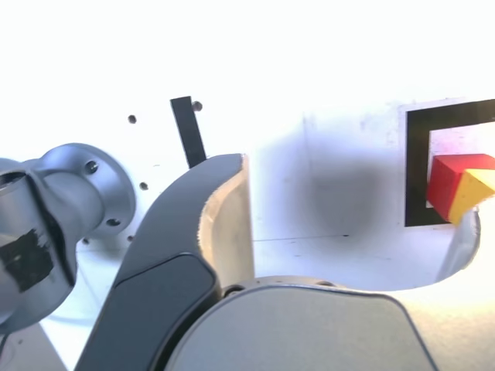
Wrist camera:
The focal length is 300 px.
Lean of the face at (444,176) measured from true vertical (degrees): 1
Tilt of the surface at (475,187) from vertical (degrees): 3
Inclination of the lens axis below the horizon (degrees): 65
